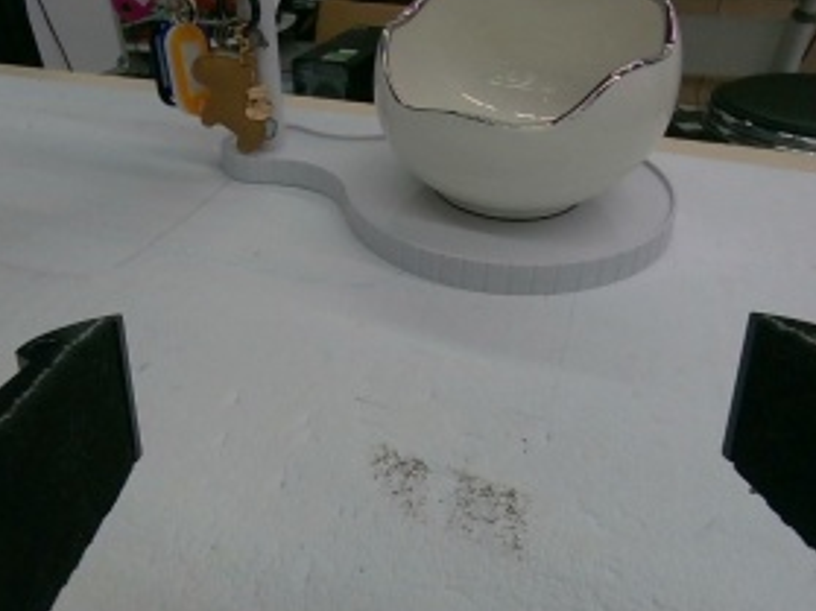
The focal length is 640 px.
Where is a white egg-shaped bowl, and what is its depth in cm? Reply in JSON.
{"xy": [527, 71], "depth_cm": 33.2}
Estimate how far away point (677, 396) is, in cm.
22.4
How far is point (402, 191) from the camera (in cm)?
32.5
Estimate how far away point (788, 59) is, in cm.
155.3
